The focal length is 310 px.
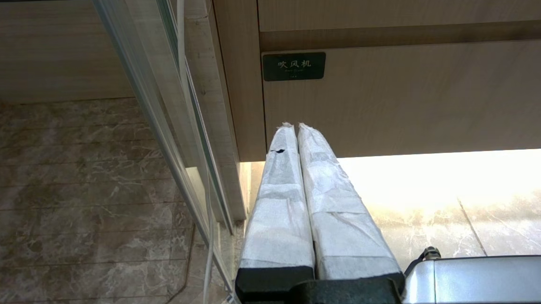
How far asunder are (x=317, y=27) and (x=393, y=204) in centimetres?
61.6

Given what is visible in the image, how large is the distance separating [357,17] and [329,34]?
0.151ft

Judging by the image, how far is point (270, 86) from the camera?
51.5cm

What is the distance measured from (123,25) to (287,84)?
1.079 ft

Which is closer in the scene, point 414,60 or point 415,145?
point 414,60

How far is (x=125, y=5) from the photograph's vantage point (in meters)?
0.211

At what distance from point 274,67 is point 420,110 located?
29.6 cm

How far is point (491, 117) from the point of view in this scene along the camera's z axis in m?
0.591

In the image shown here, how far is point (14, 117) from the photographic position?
3.366ft

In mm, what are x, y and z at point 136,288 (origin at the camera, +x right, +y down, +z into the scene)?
(-288, 295, 648)

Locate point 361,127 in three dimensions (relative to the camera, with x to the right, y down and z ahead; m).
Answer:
(0.180, -0.049, 0.601)

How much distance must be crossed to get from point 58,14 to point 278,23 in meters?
0.774

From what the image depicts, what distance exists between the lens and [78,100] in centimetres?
107.3

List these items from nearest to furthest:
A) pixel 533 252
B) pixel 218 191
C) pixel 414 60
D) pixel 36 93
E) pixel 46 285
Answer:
pixel 414 60, pixel 218 191, pixel 46 285, pixel 533 252, pixel 36 93

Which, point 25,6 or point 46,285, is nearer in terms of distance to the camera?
point 46,285

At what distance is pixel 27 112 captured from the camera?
104.3cm

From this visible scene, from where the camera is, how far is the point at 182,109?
13.03 inches

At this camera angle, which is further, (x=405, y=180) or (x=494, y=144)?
(x=405, y=180)

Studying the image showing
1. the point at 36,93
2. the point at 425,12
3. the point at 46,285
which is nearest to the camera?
the point at 425,12

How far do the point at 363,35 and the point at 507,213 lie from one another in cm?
73.2

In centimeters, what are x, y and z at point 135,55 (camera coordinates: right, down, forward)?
(-10.4, -7.4, 23.0)

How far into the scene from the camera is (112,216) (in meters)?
0.767

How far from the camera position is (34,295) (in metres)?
0.644
